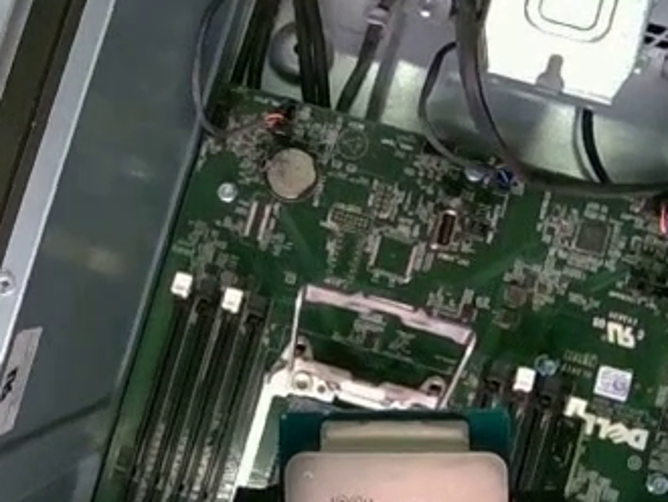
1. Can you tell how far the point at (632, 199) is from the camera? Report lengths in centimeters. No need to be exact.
~32 cm.
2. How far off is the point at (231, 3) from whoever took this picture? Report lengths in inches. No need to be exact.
~12 in.
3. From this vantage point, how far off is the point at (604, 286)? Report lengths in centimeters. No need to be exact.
~32 cm.
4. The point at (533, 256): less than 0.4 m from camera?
Yes.
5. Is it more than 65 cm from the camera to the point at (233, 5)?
No.
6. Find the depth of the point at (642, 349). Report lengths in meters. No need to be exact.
~0.32 m.
